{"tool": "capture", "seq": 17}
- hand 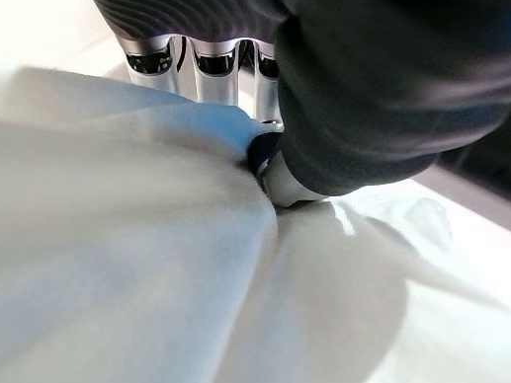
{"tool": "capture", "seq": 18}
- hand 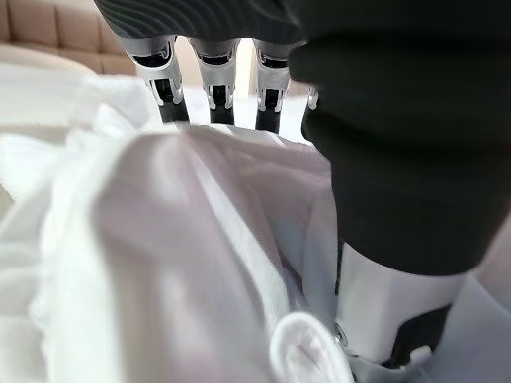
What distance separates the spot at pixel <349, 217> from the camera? 2.4 inches
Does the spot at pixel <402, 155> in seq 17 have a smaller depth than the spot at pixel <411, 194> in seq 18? no
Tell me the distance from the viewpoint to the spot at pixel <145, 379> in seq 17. 4.2 inches
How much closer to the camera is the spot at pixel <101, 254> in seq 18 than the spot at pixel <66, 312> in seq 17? 1.4 inches
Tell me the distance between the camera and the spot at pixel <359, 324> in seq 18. 2.7 inches
